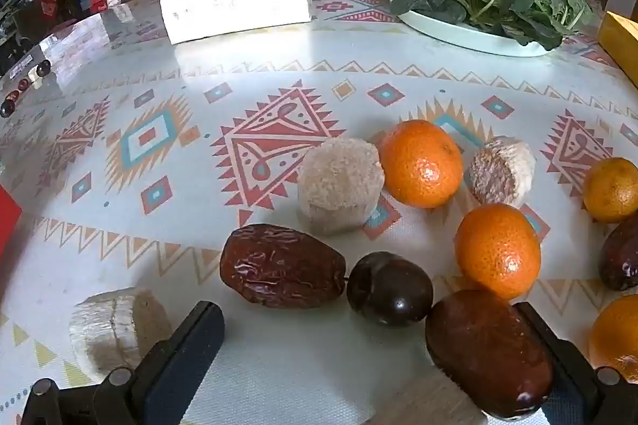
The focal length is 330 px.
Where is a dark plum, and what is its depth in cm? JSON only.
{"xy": [391, 287], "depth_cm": 9.5}
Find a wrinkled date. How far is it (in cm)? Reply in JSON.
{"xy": [280, 266], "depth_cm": 10.0}
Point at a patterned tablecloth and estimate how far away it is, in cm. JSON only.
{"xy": [270, 60], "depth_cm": 22.1}
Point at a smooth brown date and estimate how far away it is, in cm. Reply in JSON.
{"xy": [489, 354], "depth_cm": 7.7}
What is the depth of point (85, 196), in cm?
14.7
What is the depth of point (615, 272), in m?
0.105
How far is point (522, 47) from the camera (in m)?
0.216
